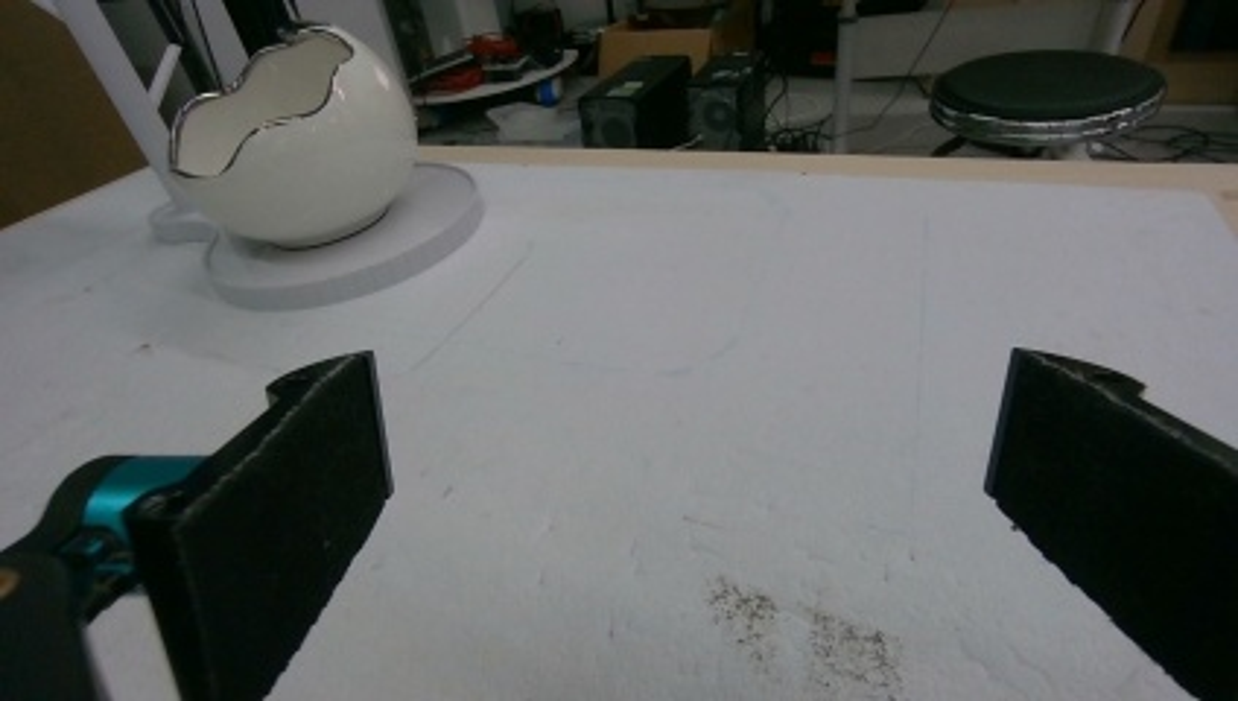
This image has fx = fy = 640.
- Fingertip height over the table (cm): 8.8
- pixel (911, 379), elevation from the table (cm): 0.0
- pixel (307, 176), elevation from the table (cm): 6.2
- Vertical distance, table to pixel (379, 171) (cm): 5.1
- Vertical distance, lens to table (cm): 16.4
